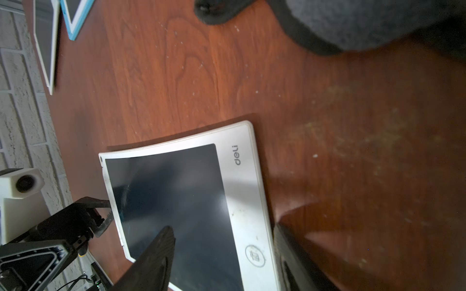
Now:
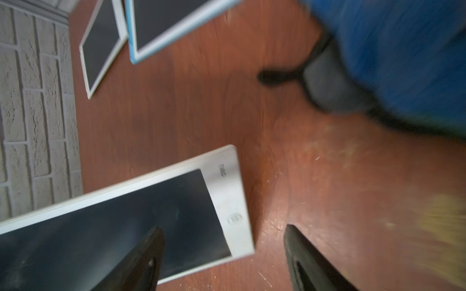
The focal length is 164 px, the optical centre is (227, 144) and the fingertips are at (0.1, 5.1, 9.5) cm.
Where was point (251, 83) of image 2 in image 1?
[194, 27]
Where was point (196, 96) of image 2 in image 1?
[134, 68]
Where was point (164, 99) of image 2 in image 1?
[107, 82]
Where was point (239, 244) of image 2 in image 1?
out of view
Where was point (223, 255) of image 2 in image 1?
out of view
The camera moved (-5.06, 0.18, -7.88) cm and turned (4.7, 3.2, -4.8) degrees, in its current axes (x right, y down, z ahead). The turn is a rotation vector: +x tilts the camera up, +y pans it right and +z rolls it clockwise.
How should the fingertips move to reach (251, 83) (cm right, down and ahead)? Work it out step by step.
Match in image 1: (194, 27)
Lens distortion: small
Corrected for the turn = (194, 27) rotated by (-4.7, -3.2, 4.8) degrees = (195, 43)
Shift in x = 195 - 251 = -56 px
Pixels from centre = 195 - 227 = -32 px
Depth = (focal length * move right - pixels from centre * move ahead) / shift = (164 * (-5.06) - (-32) * (-7.88)) / (-56) = (-829.84 - 252.16) / (-56) = -1082 / (-56) = 19.3 cm
Right of the camera ~ 2.8 cm
Down from the camera ~ -6.7 cm
From the fingertips = (right, down, depth) - fingertips = (2.8, -6.7, 19.3) - (0.1, 5.1, 9.5) = (2.7, -11.8, 9.8) cm
If I closed now, would that point be between the fingertips? no
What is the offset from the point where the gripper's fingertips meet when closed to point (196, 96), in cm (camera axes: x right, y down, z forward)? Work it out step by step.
Match in image 1: (134, 68)
Lens distortion: small
Corrected for the turn = (134, 68) rotated by (-4.7, -3.2, 4.8) degrees = (131, 74)
Shift in x = 131 - 196 = -65 px
Pixels from centre = 131 - 227 = -96 px
Depth = (focal length * move right - pixels from centre * move ahead) / shift = (164 * (-5.06) - (-96) * (-7.88)) / (-65) = (-829.84 - 756.48) / (-65) = -1586.32 / (-65) = 24.4 cm
Right of the camera ~ -4.6 cm
Down from the camera ~ -6.7 cm
From the fingertips = (right, down, depth) - fingertips = (-4.6, -6.7, 24.4) - (0.1, 5.1, 9.5) = (-4.7, -11.8, 14.9) cm
If I closed now, would that point be between the fingertips? no
